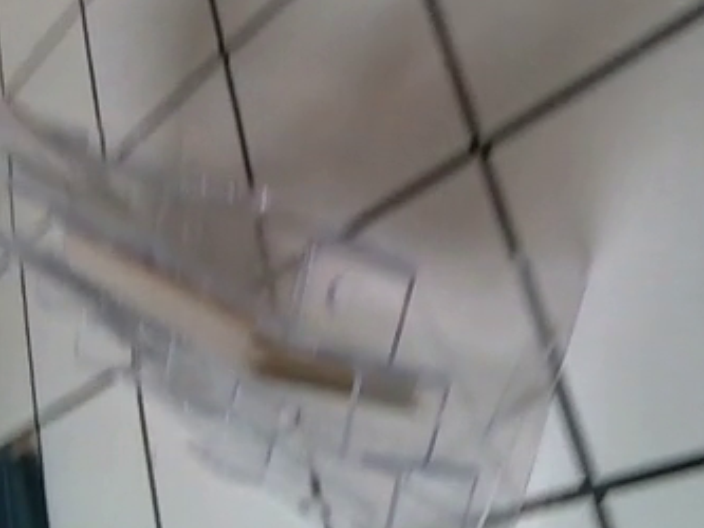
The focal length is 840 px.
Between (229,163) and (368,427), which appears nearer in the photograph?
(368,427)

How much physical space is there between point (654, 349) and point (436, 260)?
0.236ft

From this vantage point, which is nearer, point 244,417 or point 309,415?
point 309,415

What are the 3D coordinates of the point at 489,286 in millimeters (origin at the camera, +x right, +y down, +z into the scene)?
(39, 6, 242)

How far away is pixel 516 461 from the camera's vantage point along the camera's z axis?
0.232 meters

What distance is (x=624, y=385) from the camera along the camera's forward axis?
8.34 inches

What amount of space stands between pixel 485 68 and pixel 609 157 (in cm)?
5.1

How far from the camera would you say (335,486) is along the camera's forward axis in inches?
11.01

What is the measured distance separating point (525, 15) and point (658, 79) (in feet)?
0.157

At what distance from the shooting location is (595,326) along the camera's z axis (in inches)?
8.60

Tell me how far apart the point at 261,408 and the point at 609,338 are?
141mm

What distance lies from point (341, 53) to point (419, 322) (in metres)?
0.102

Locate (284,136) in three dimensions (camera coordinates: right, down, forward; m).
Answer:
(-0.025, -0.048, 0.312)

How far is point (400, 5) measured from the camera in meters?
0.276

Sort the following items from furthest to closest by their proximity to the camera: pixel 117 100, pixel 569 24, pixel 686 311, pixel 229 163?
pixel 117 100 > pixel 229 163 > pixel 569 24 > pixel 686 311

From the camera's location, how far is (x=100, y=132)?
41.2cm

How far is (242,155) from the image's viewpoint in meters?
0.329

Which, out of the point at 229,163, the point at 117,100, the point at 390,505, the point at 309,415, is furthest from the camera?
the point at 117,100

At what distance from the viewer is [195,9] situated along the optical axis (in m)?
0.361

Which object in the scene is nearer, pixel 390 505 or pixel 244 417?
pixel 390 505

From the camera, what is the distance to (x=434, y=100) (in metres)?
0.262

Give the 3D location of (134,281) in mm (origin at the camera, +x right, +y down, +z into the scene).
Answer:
(-50, 4, 191)

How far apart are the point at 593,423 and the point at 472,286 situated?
52mm
